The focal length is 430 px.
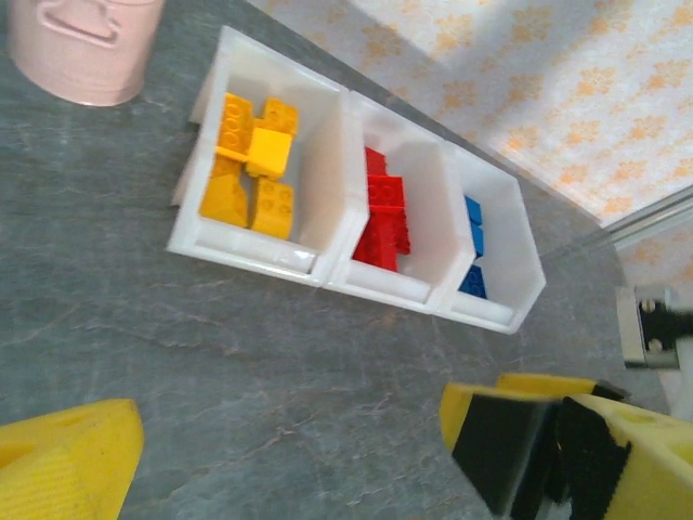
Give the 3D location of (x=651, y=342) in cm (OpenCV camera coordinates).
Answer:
(14.3, 3.8, 19.4)

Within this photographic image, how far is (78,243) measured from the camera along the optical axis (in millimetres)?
280

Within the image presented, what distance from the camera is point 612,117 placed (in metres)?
0.649

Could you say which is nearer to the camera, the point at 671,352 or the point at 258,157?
the point at 671,352

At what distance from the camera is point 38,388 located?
236mm

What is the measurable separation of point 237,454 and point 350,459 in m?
0.090

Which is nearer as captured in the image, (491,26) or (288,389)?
(288,389)

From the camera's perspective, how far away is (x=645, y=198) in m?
0.797

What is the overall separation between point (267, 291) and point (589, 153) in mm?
636

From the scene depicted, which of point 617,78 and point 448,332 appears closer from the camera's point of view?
point 448,332

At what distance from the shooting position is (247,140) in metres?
0.350

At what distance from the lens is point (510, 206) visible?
48.9 cm

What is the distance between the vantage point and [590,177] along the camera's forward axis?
2.481ft

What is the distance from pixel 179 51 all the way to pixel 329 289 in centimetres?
26.8

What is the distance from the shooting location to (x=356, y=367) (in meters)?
0.362

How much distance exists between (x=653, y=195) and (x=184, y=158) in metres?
0.836

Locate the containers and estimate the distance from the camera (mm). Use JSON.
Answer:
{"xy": [325, 265], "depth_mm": 331}

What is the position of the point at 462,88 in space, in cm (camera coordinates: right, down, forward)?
(17.7, -25.1, 61.7)
